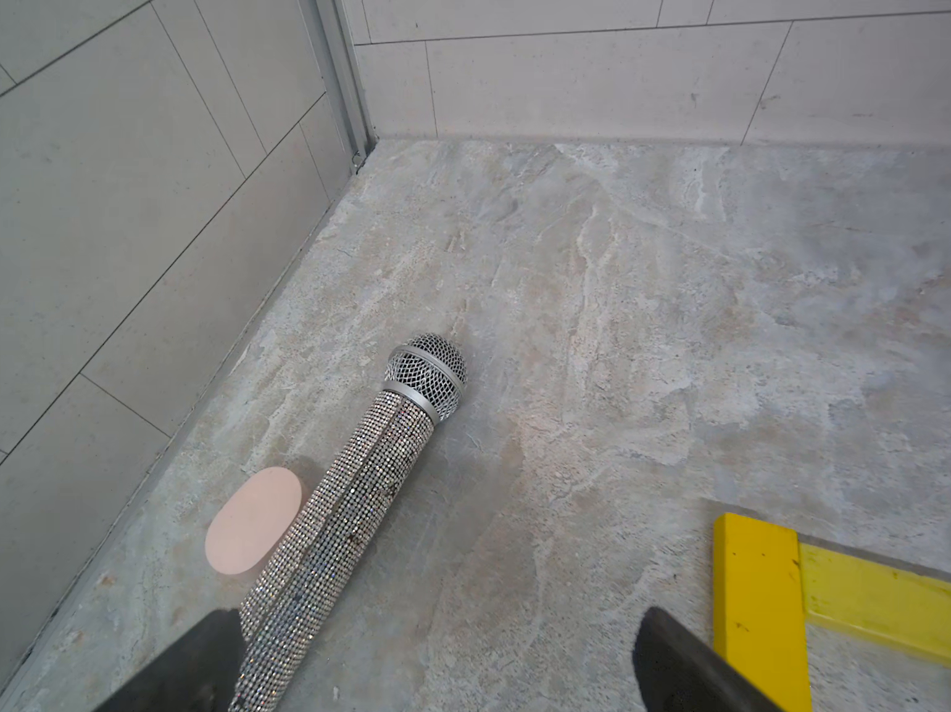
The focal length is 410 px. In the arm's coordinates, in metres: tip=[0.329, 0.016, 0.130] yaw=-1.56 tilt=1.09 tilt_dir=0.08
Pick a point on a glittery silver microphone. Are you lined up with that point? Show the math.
Glittery silver microphone: at (362, 486)
Spot straight below the gripper: (474, 662)
Offset right in the image ≈ -0.049 m
Offset up in the image ≈ 0.069 m
Image right, in the arm's axes = (cos(yaw), sin(yaw)) = (cos(-1.56), sin(-1.56)) = (0.011, -1.000)
Image up, in the arm's axes = (-sin(yaw), cos(yaw)) = (1.000, 0.011)
Move = offset right × image right + offset up × image up = -0.049 × (0.011, -1.000) + 0.069 × (1.000, 0.011) = (0.068, 0.050) m
New position = tip + move = (0.329, 0.016) + (0.068, 0.050) = (0.397, 0.066) m
Length of the move = √(0.068² + 0.050²) = 0.084 m
Lined up (within 0.02 m)? 0.084 ≥ 0.02, so no
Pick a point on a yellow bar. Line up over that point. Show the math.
Yellow bar: at (760, 608)
Spot straight below the gripper: (474, 662)
Offset right in the image ≈ 0.123 m
Offset up in the image ≈ 0.016 m
Image right, in the arm's axes = (cos(yaw), sin(yaw)) = (cos(-1.56), sin(-1.56)) = (0.011, -1.000)
Image up, in the arm's axes = (-sin(yaw), cos(yaw)) = (1.000, 0.011)
Move = offset right × image right + offset up × image up = 0.123 × (0.011, -1.000) + 0.016 × (1.000, 0.011) = (0.017, -0.123) m
New position = tip + move = (0.329, 0.016) + (0.017, -0.123) = (0.346, -0.107) m
Length of the move = √(0.017² + (-0.123)²) = 0.124 m
Already lined up (within 0.02 m)? 0.124 ≥ 0.02, so no
